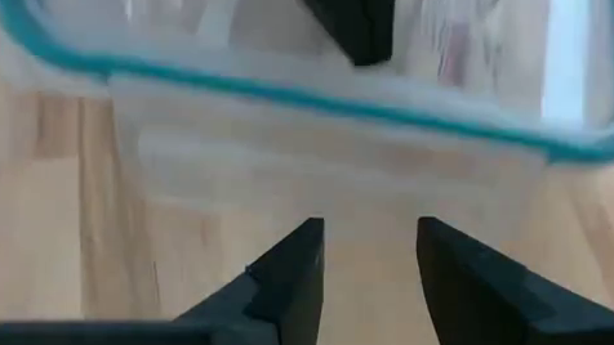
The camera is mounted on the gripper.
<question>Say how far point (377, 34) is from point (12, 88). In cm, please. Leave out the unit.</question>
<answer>14.0</answer>
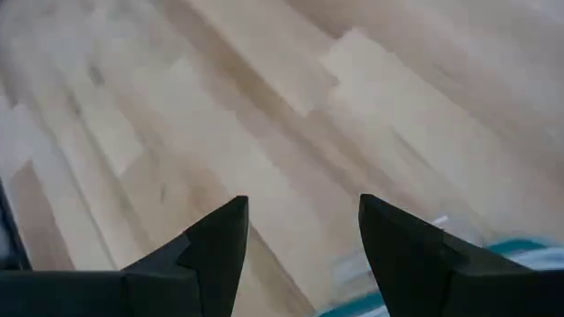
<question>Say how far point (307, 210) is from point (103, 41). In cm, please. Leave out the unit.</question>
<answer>32.6</answer>
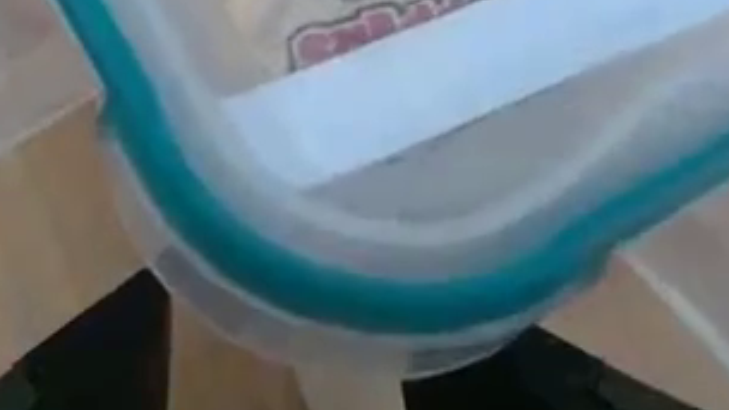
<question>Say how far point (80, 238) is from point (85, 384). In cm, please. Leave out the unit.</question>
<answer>6.1</answer>
